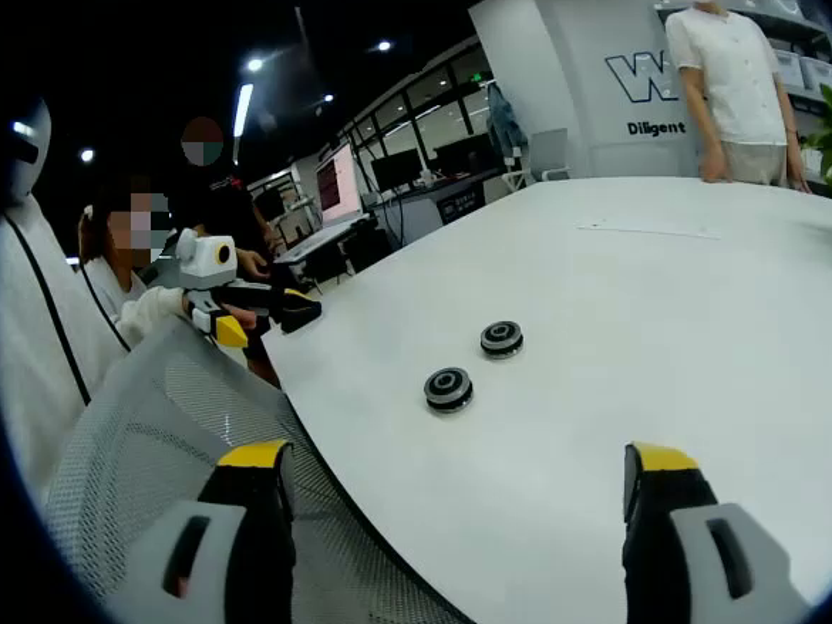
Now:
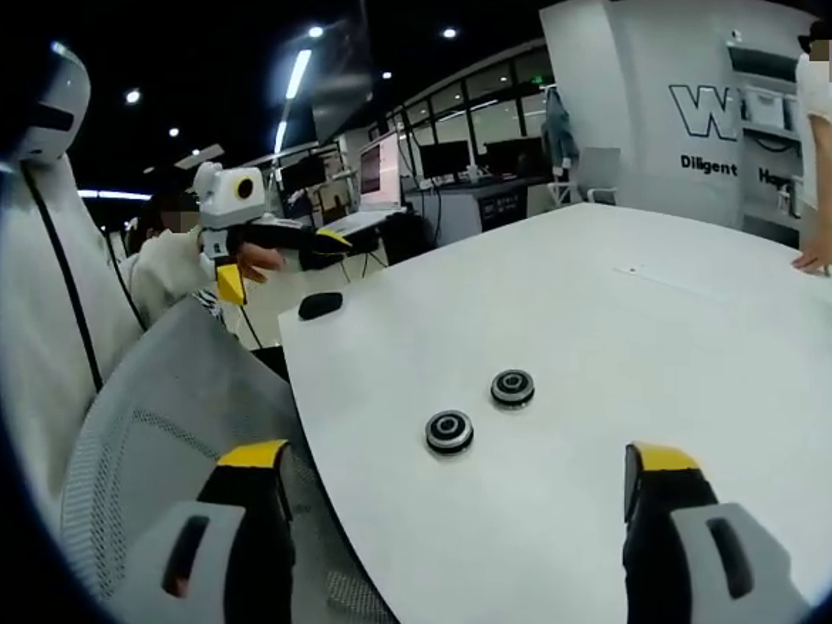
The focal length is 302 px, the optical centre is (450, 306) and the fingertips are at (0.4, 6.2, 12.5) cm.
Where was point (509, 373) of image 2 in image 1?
[496, 324]
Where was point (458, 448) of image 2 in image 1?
[458, 402]
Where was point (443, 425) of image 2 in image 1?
[440, 382]
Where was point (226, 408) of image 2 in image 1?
[221, 414]
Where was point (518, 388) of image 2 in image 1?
[506, 336]
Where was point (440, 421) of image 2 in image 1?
[437, 379]
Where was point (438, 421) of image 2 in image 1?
[435, 379]
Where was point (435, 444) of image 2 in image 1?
[435, 400]
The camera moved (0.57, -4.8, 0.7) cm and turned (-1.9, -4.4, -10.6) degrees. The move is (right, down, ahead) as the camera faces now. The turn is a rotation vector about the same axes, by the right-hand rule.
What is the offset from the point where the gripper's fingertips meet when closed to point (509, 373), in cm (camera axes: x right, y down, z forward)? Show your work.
Same point in image 1: (496, 324)
Lens distortion: small
Corrected for the turn = (496, 324) rotated by (1.9, 4.4, 10.6) degrees = (517, 325)
Shift in y = 325 − 373 = -48 px
Pixels from centre = 325 − 306 = 19 px
Depth = (focal length × move down − pixels from centre × move ahead) ÷ shift = (302 × (-4.8) − 19 × 0.7) ÷ (-48) = (-1449.6 − 13.3) ÷ (-48) = -1462.9 ÷ (-48) = 30.5 cm
Right of the camera ≈ 6.2 cm
Down from the camera ≈ 6.9 cm
Offset = (right, down, depth) − fingertips = (6.2, 6.9, 30.5) − (0.4, 6.2, 12.5) = (5.8, 0.7, 18.0) cm
Between the fingers? no
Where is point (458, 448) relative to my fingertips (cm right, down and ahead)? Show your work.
Same point in image 1: (458, 402)
Lens distortion: too large to triangulate
Estimated depth ≈ 23.9 cm
Right of the camera ≈ 0.7 cm
Down from the camera ≈ 12.2 cm
Offset = (right, down, depth) − fingertips = (0.7, 12.2, 23.9) − (0.4, 6.2, 12.5) = (0.3, 6.0, 11.4) cm
Between the fingers? no
